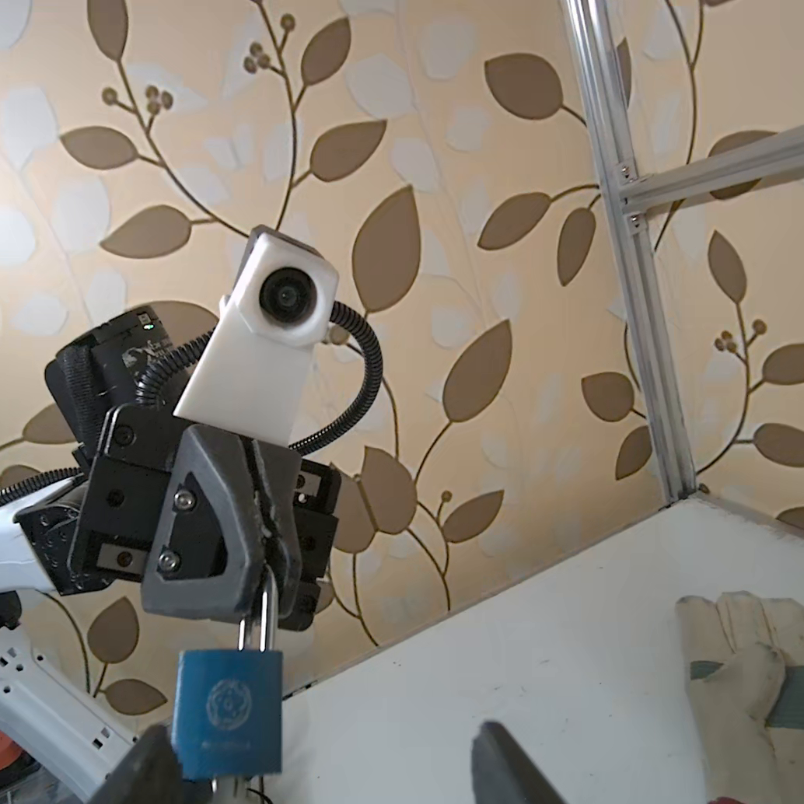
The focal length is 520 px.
object width the dark blue padlock ... 2 cm
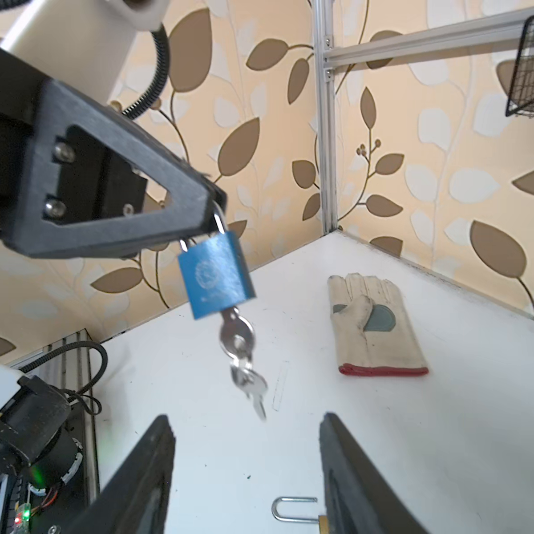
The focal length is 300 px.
object width the cream glove ... 14 cm
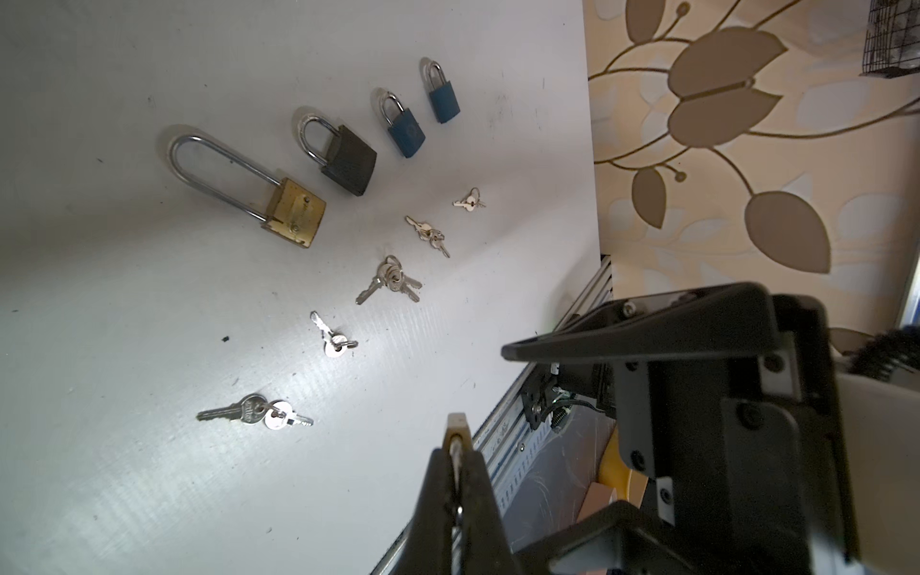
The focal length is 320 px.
object width the dark padlock at pixel (350, 158) ... 3 cm
